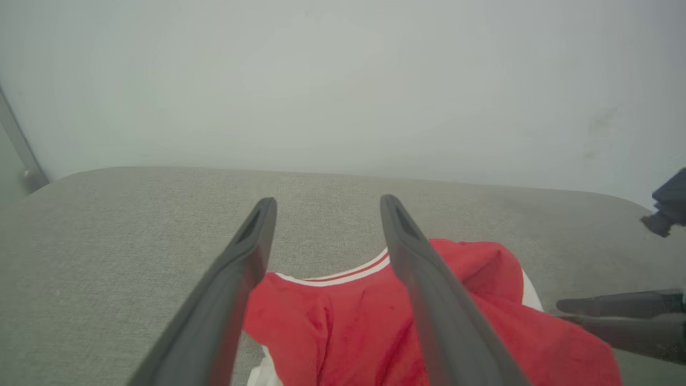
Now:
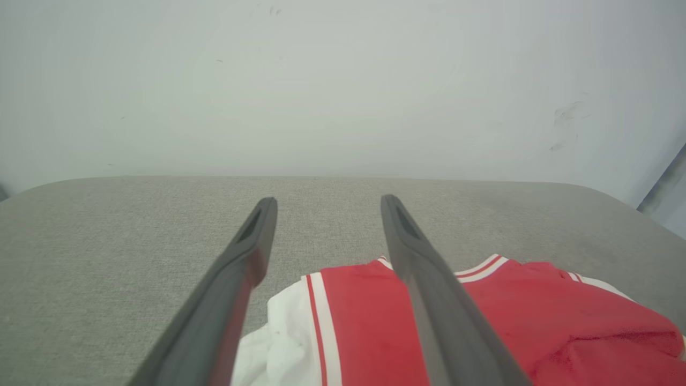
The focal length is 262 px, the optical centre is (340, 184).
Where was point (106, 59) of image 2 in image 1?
[147, 53]
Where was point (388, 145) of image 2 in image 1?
[414, 146]
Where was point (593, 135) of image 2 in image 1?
[629, 144]
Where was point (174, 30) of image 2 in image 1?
[212, 27]
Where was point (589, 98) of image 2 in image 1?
[626, 105]
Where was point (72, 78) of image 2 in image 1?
[115, 70]
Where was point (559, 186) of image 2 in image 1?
[592, 195]
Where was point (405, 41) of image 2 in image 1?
[437, 41]
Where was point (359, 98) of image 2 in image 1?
[388, 98]
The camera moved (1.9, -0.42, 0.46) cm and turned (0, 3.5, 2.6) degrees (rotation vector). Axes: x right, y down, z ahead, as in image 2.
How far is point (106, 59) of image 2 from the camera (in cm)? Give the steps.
Match in image 1: (147, 53)
Lens distortion: too large to triangulate
Depth by eye ≈ 47.0 cm
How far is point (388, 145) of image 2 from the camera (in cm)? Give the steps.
Match in image 1: (414, 146)
Lens distortion: small
Without the rotation = (414, 146) rotated by (0, -3.5, -2.6) degrees = (395, 144)
Disparity in x = 395 - 388 = 7 px, too small to triangulate
Depth by eye ≈ 63.5 cm
